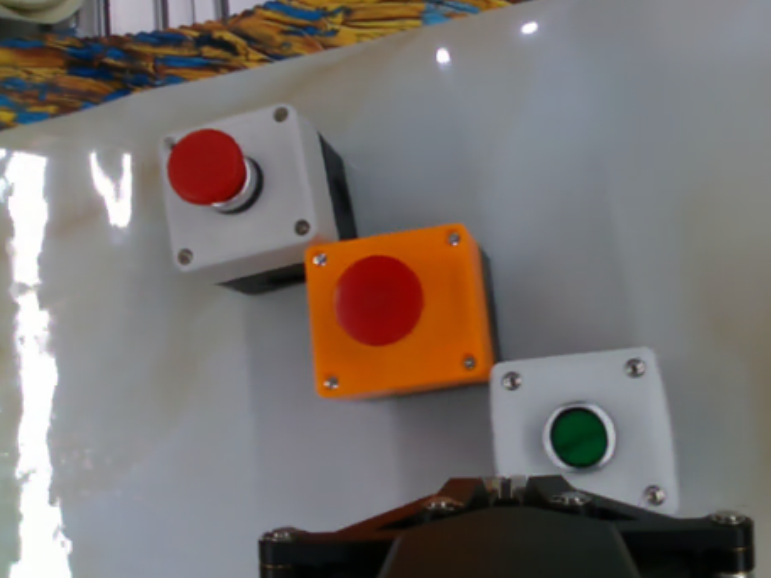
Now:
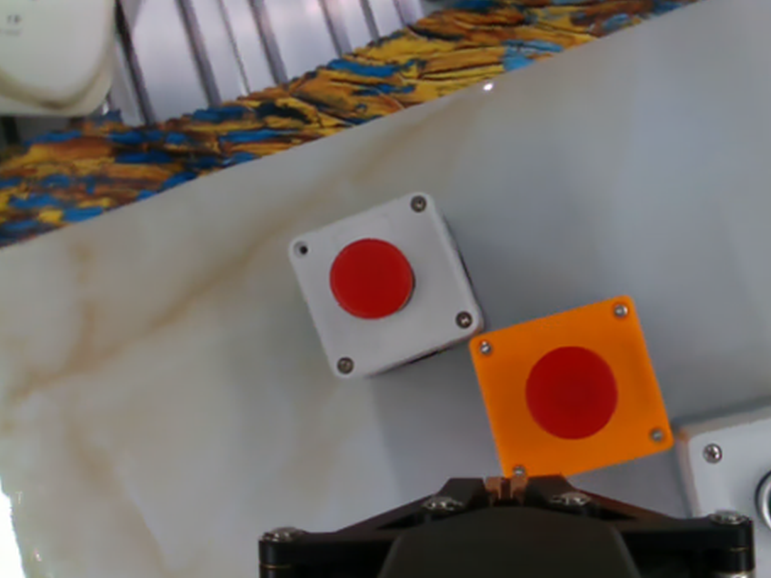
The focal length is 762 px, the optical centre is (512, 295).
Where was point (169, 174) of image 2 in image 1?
[111, 90]
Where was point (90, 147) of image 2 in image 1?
[48, 58]
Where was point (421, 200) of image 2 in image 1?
[284, 112]
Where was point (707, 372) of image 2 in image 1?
[565, 332]
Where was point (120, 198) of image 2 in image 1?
[65, 107]
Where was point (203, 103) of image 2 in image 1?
[152, 29]
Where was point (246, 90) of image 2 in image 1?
[191, 22]
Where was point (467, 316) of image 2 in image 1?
[306, 225]
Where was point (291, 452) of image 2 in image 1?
[161, 356]
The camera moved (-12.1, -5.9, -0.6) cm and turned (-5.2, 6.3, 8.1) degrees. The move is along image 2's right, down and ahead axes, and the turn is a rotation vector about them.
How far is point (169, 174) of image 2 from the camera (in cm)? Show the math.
Same point in image 1: (111, 90)
Lens distortion: small
With the camera's turn undone = (111, 90) rotated by (5.2, -6.3, -8.1) degrees = (-49, 68)
Parallax in x = -49 - 169 = -218 px
Pixels from centre = -49 - 512 = -561 px
Depth = (focal length × move right - pixels from centre × move ahead) / parallax = (762 × (-12.1) - (-561) × (-0.6)) / (-218) = (-9220.2 - 336.6) / (-218) = -9556.8 / (-218) = 43.8 cm
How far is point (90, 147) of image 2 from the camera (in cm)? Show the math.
Same point in image 1: (48, 58)
Lens distortion: small
With the camera's turn undone = (48, 58) rotated by (5.2, -6.3, -8.1) degrees = (-131, 40)
Parallax in x = -131 - 90 = -221 px
Pixels from centre = -131 - 512 = -643 px
Depth = (focal length × move right - pixels from centre × move ahead) / parallax = (762 × (-12.1) - (-643) × (-0.6)) / (-221) = (-9220.2 - 385.8) / (-221) = -9606 / (-221) = 43.5 cm
